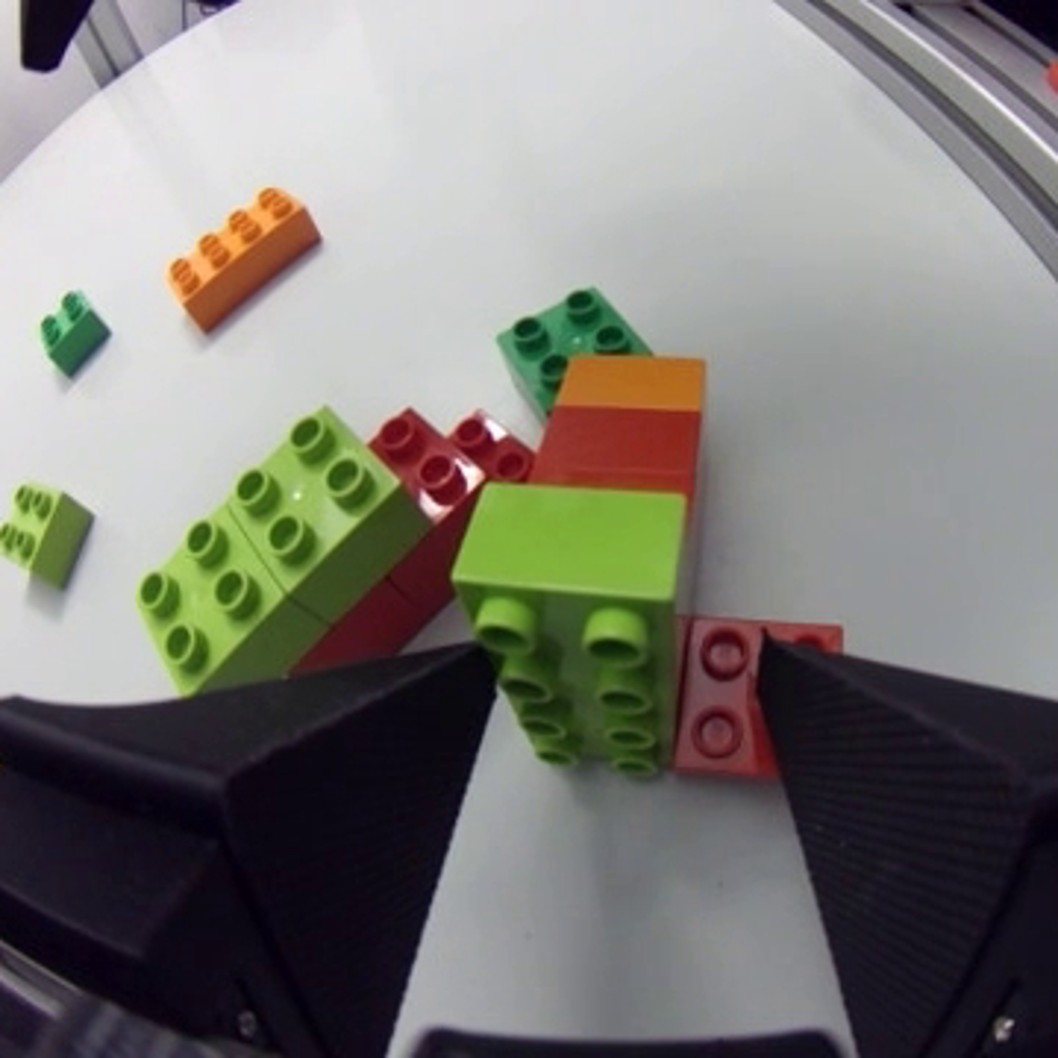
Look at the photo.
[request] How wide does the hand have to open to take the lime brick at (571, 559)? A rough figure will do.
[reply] 32 millimetres
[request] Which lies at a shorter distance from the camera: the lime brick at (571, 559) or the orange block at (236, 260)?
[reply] The lime brick is closest.
